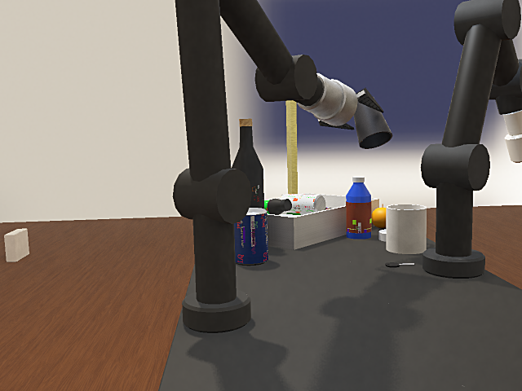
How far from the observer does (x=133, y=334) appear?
2.39 m

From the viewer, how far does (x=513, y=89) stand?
1110mm

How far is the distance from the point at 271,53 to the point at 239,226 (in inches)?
14.70

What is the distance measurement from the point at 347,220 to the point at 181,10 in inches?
30.13

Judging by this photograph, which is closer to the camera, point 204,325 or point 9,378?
point 204,325

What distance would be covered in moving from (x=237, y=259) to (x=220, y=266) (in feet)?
1.14

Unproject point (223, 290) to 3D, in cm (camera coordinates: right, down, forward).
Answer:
(-5.3, 13.2, 71.5)

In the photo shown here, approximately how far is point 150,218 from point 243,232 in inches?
187.57

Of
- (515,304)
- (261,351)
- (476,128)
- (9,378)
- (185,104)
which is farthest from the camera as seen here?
(9,378)

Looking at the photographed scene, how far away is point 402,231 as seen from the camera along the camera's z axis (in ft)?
3.64

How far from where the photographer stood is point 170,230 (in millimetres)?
4954

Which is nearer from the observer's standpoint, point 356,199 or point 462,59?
point 462,59

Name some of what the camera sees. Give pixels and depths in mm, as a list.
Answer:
- mug (406, 229): 1106 mm

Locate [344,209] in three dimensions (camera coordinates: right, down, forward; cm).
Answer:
(21.5, 3.7, 132.3)

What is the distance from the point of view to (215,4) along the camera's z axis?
26.30 inches

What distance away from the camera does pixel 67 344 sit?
2.29 m

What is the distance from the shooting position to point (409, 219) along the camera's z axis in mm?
1102

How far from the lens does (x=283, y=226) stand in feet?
3.92
